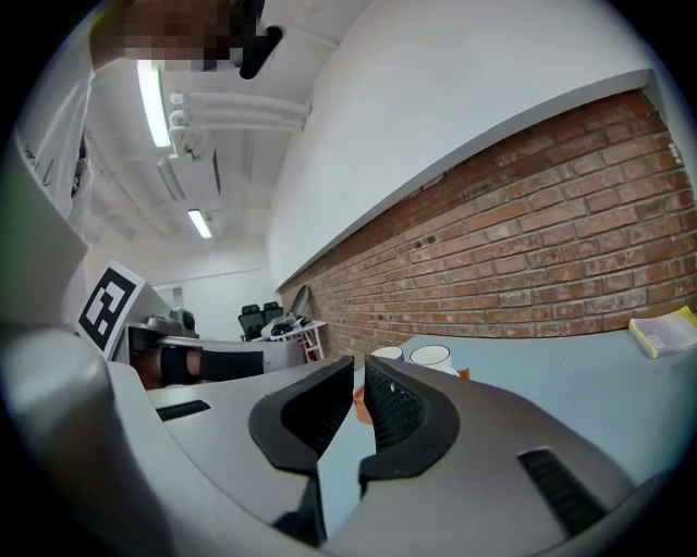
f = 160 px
> Does the point at column 301, row 209 or the point at column 322, row 308 sit farther from the camera?
point at column 322, row 308
> Which is nearer to the camera, would you say: the point at column 457, row 180 or the point at column 390, row 295?
point at column 457, row 180
> depth from camera for the point at column 218, row 234
(Unit: meters) Digits only.
3.371
> distance from the point at column 301, row 209 to the point at column 322, row 308, in meters? Digits only.
1.067
> So how far away from us is the point at column 320, row 366 in this picture, in meters? Digits only.
0.094
> Range to the point at column 491, row 378, in meters? Digits only.
0.316
